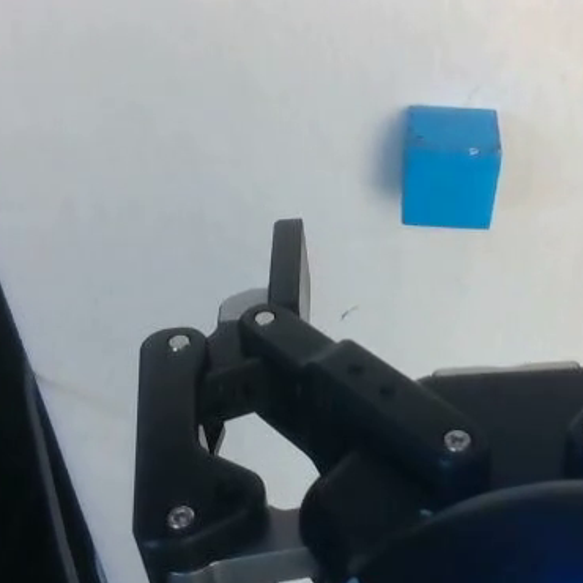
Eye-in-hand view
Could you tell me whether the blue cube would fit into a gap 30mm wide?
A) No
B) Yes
A)

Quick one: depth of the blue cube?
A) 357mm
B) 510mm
B)

